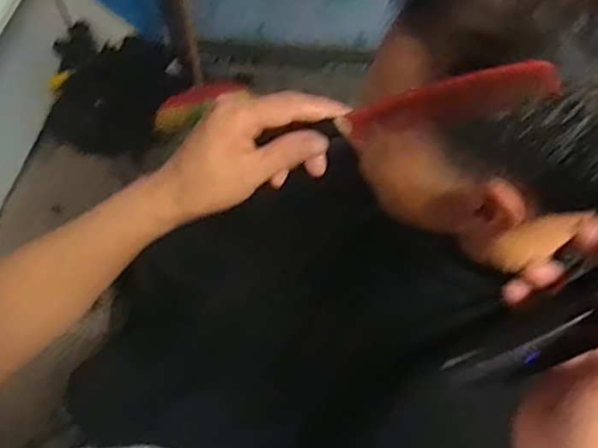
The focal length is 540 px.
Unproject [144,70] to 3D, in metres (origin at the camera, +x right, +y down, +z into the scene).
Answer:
(-0.530, -0.524, 1.794)

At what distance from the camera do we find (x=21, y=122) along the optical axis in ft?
5.503

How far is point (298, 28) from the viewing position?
66.95 inches

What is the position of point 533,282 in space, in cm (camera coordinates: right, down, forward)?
(13.0, 3.2, 32.3)

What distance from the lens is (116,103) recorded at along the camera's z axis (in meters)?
1.827

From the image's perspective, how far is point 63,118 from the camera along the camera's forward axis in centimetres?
175.8

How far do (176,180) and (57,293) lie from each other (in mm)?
115

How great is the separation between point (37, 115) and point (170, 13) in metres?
0.549

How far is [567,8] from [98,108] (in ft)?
5.684

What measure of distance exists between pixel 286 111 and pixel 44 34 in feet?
5.114

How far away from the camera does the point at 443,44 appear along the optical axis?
35.4 centimetres

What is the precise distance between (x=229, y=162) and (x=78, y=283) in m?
0.134

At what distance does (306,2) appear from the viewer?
5.383 feet

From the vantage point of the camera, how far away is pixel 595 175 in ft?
1.077

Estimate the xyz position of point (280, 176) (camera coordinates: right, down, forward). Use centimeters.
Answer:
(-1.3, -3.3, 36.5)

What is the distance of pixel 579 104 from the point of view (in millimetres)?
308

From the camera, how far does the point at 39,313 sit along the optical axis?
35.5 centimetres
